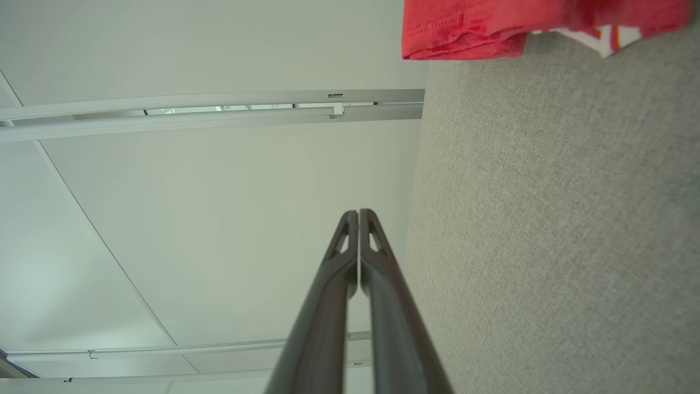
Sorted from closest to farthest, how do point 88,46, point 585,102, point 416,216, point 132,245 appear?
point 585,102, point 416,216, point 88,46, point 132,245

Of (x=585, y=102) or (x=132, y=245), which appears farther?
(x=132, y=245)

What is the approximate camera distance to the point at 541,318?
6.54 inches

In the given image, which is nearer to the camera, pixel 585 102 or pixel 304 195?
pixel 585 102

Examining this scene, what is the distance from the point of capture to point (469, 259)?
0.25 metres

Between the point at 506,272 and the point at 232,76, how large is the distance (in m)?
0.67

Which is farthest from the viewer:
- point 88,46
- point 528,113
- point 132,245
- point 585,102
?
point 132,245

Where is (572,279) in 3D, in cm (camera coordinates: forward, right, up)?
(14.3, 12.1, -4.6)

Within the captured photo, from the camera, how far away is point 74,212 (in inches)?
30.02

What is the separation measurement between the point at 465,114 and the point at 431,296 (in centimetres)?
23.7

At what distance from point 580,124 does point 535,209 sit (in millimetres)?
56

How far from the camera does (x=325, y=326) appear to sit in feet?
0.20

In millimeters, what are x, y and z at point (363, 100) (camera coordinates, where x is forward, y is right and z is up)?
(672, 36, 234)

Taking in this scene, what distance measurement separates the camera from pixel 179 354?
3.832 ft

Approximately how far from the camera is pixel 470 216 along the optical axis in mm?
246

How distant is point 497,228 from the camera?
20.5cm

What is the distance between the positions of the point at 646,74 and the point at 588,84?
1.04 inches

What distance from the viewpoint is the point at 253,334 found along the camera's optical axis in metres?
1.15

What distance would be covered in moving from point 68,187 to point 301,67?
2.430 ft

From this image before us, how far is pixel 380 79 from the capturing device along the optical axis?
2.127ft

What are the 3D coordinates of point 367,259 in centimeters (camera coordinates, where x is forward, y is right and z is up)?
(7.9, 0.5, -1.9)

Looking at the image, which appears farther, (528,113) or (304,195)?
(304,195)

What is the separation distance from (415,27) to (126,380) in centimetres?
189.2
